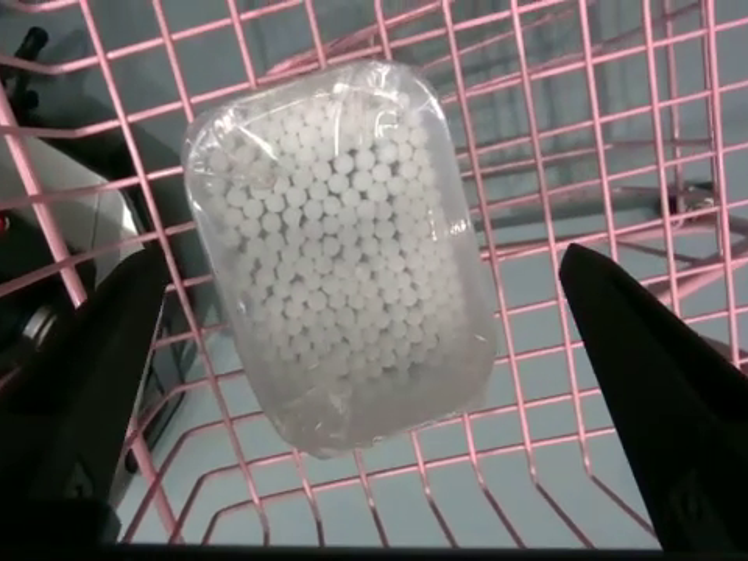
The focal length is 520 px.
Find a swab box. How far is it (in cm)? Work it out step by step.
Location: (332, 256)
Edge pixels: (291, 81), (403, 430)
Apparent span = √((403 − 291)² + (430 − 81)²) = 367 px
Physical span ≈ 9.0 cm
Distance from the camera = focal length × physical span / apparent span = 520 × 9.0 / 367 = 12.8 cm
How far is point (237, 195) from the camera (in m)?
0.120
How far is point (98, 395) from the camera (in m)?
0.088
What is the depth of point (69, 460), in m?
0.077
